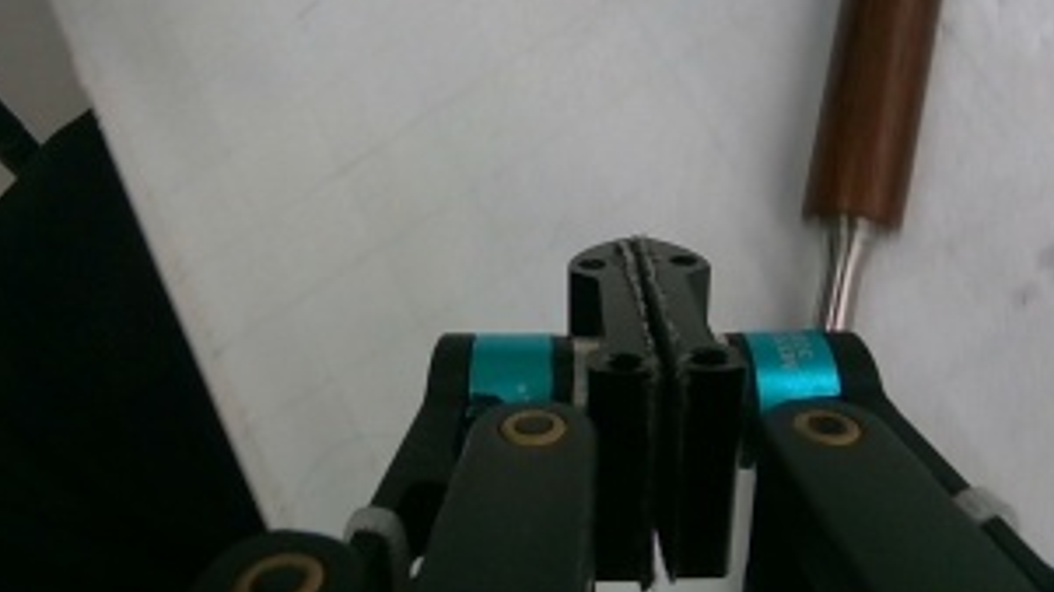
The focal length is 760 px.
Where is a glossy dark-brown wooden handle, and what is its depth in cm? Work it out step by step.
Pixel: (894, 75)
Edge pixels: (838, 28), (928, 44)
Span in pixels = sqrt((928 - 838)^2 + (44 - 28)^2) = 91 px
Real span: about 1.6 cm
Distance = focal length * real span / span in pixels = 760 * 1.6 / 91 = 13.4 cm
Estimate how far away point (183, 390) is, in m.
0.298
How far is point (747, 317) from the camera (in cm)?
14.7
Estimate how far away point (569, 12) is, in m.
0.164
